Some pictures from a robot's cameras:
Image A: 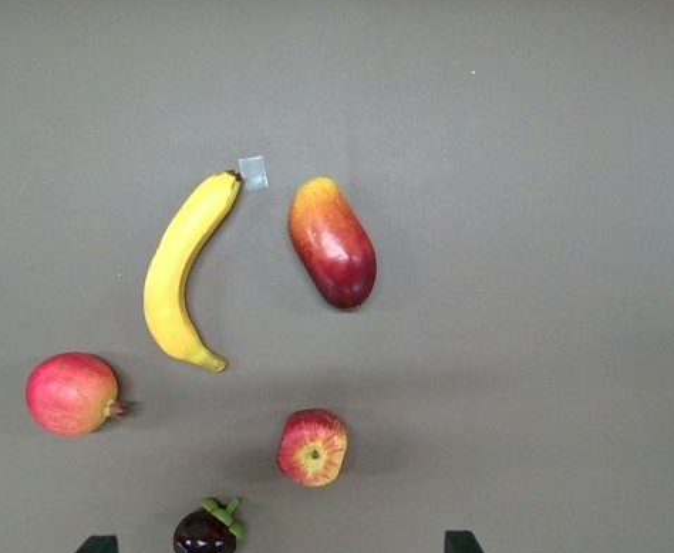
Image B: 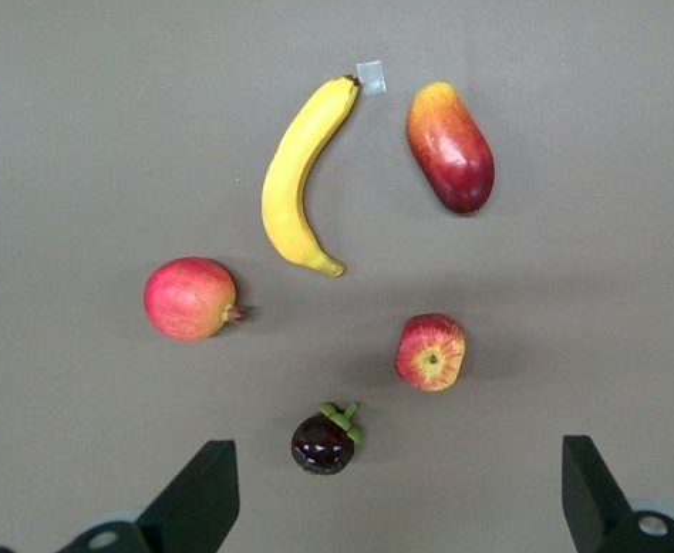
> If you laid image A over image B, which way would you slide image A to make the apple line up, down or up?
up
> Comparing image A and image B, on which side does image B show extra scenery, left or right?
left
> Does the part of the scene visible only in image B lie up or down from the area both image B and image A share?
down
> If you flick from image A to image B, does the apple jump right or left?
right
